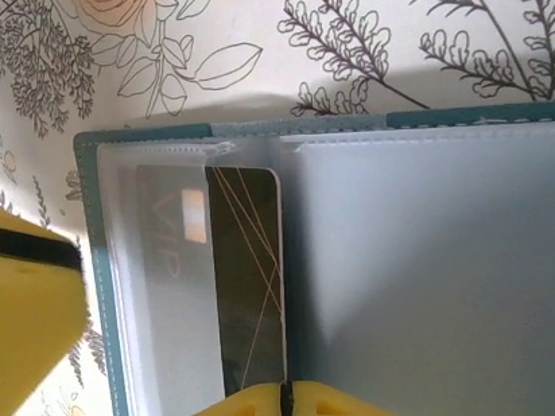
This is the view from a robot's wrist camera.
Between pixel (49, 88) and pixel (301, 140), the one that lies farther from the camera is pixel (49, 88).
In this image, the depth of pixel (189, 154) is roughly one hundred twelve millimetres.
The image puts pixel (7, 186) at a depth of one hundred ninety-two millimetres.
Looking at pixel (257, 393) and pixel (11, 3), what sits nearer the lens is pixel (257, 393).
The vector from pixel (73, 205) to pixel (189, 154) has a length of seventy-three millimetres.
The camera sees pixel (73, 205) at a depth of one hundred sixty-seven millimetres.
